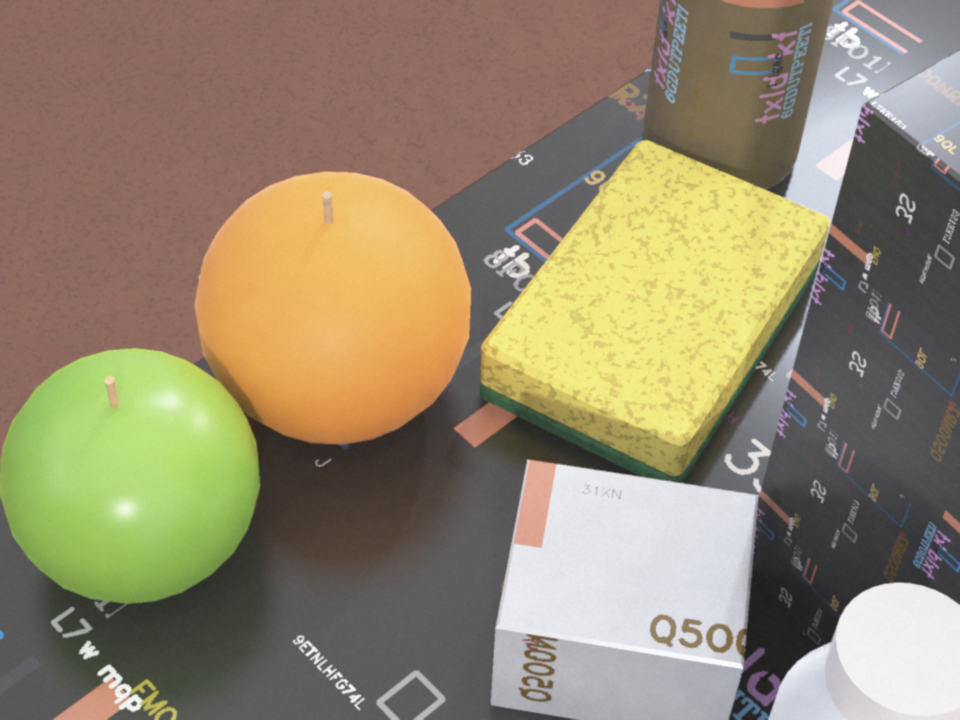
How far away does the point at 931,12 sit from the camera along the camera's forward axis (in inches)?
25.60

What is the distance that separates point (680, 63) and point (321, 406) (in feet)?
0.54

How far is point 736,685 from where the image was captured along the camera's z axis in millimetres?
439

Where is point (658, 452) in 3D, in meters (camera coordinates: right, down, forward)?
(0.051, 0.026, 0.503)

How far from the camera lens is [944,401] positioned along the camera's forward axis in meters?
0.38

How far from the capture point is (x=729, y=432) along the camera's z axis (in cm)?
52.8

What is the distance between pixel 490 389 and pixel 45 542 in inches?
5.64

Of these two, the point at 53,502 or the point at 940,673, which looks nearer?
the point at 940,673

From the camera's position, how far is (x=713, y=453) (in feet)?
1.72

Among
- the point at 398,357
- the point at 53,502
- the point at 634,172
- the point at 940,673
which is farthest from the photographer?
the point at 634,172

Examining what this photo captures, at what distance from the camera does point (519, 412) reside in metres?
0.53

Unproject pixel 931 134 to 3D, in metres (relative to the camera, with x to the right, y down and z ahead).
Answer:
(0.090, -0.045, 0.353)

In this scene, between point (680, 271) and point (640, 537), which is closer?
point (640, 537)

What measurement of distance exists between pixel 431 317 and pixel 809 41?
6.05 inches

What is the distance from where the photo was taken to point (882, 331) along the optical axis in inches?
15.34

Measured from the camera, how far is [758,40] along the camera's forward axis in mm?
530

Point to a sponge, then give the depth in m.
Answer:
(653, 312), 0.524 m

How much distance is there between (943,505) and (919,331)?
47 millimetres
